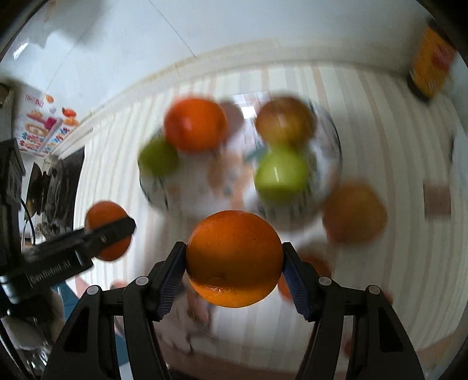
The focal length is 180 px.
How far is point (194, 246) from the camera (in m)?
0.098
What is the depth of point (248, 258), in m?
0.089
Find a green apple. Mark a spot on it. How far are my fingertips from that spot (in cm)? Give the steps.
Where the fingertips would meet: pixel (234, 248), depth ≈ 12.9 cm
Green apple: pixel (281, 176), depth ≈ 15.0 cm
Forward = object depth - fingertip depth = 15.0 - 12.9 = 2.1 cm
Right of the fingertips ≈ 4.0 cm
Down from the fingertips ≈ -5.6 cm
Straight-line distance = √(forward² + right² + down²) = √(2.1² + 4.0² + (-5.6)²) = 7.2 cm
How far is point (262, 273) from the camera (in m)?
0.089
